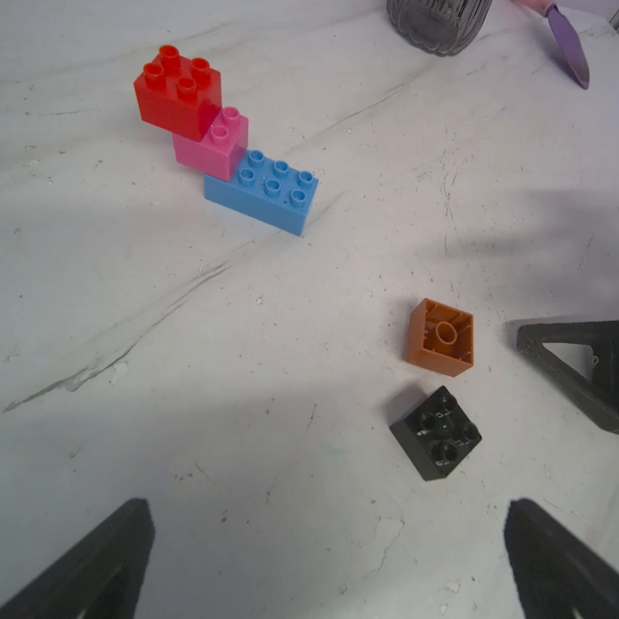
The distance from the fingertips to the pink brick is 17.7 centimetres.
